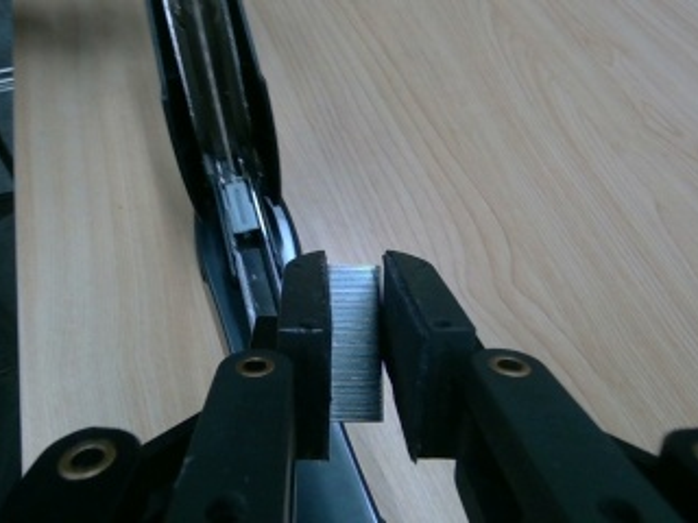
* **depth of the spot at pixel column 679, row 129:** 33 centimetres
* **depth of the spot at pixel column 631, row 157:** 31 centimetres
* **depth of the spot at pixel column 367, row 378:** 10 centimetres
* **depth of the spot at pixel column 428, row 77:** 34 centimetres
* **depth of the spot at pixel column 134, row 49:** 34 centimetres
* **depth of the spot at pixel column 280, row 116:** 31 centimetres
